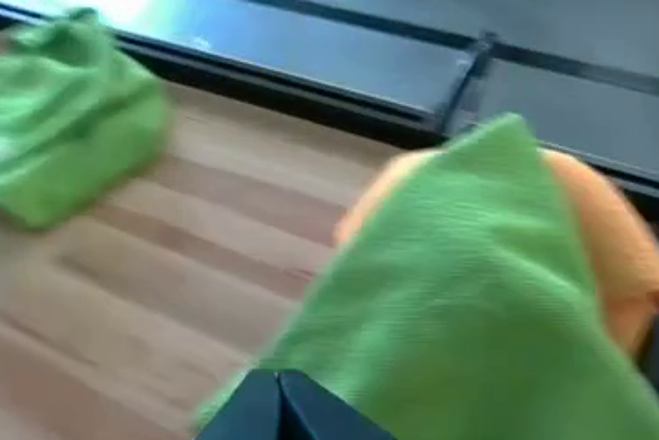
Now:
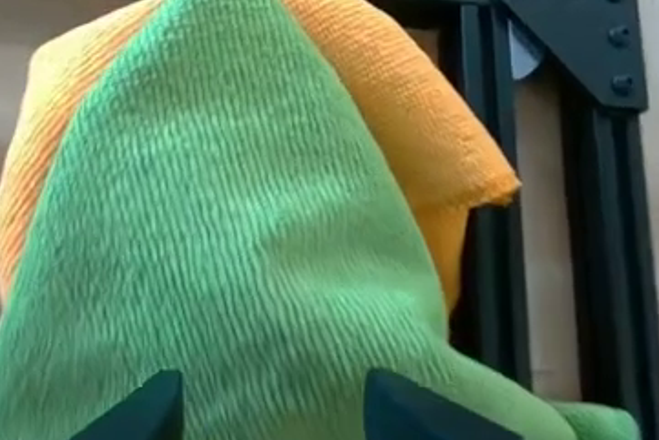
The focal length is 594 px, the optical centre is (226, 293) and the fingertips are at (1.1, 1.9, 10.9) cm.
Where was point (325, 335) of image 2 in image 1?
[514, 275]
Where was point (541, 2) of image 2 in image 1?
out of view
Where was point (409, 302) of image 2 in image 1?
[572, 287]
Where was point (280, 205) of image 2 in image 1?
[506, 219]
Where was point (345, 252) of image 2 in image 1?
[538, 251]
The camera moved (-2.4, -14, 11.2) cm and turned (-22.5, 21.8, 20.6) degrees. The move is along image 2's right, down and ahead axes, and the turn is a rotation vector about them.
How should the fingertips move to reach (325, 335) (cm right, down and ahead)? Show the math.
In image 1: (514, 275)
Lens distortion: small
With the camera's turn undone = (514, 275) rotated by (22.5, -21.8, -20.6) degrees = (220, -23)
Parallax in y = -23 − 335 = -358 px
Pixels from centre = -23 − 293 = -316 px
Depth = (focal length × move down − pixels from centre × move ahead) / parallax = (594 × (-14) − (-316) × 11.2) / (-358) = (-8316 − (-3539.2)) / (-358) = -4776.8 / (-358) = 13.3 cm
Right of the camera = (x − centre x) × depth / focal length = (325 − 226) × 13.3 / 594 = 2.2 cm
Down from the camera = (y − centre y) × depth / focal length = (335 − 293) × 13.3 / 594 = 0.9 cm
From the fingertips = (right, down, depth) − fingertips = (2.2, 0.9, 13.3) − (1.1, 1.9, 10.9) = (1.1, -1.0, 2.4) cm
Between the fingers? no
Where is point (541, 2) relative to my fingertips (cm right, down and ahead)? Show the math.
In image 1: out of view, so can't triangulate
Estimated depth ≈ 23.9 cm
Right of the camera ≈ 12.8 cm
Down from the camera ≈ -11.9 cm
From the fingertips = (right, down, depth) − fingertips = (12.8, -11.9, 23.9) − (1.1, 1.9, 10.9) = (11.7, -13.8, 13.0) cm
Between the fingers? no
